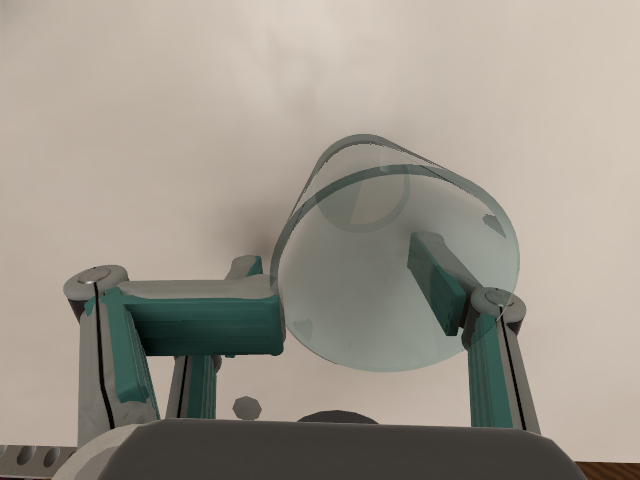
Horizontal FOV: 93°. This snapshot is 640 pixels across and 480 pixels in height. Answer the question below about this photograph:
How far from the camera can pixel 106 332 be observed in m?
0.07

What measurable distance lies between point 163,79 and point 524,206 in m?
0.19

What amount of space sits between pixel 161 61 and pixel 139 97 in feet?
0.07

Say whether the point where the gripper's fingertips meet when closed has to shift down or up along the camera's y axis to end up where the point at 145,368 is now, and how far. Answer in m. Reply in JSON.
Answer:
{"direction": "down", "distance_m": 0.018}

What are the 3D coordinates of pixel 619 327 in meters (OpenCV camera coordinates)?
(0.185, 0.054, 0.189)

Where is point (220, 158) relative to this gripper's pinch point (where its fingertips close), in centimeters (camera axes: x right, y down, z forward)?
(-5.6, -5.1, 2.1)

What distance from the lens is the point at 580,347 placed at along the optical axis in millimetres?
197

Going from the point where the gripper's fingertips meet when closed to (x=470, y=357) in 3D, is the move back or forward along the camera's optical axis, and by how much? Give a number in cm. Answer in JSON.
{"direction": "back", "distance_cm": 4.2}

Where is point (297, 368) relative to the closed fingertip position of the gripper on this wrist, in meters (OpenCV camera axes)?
(-0.023, 0.080, 0.084)

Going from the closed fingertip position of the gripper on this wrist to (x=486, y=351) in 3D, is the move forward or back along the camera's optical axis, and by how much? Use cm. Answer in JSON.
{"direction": "back", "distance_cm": 5.7}

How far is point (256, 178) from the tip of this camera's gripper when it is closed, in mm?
63

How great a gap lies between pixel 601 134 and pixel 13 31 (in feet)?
0.87

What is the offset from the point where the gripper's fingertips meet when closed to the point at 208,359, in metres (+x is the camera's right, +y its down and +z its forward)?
(-0.041, 0.026, -0.038)

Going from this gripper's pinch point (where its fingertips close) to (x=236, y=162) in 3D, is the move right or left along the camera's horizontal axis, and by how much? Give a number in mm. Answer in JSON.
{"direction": "left", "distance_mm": 49}

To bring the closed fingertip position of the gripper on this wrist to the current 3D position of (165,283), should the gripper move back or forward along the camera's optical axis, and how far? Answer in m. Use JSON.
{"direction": "back", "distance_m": 0.051}

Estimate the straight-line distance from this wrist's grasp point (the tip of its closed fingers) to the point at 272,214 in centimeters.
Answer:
5.2

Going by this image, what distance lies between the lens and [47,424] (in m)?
0.26

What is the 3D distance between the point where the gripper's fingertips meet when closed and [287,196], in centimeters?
5.0

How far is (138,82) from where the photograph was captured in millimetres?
139

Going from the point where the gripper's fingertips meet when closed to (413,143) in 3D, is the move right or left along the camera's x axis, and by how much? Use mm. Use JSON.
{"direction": "right", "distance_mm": 38}
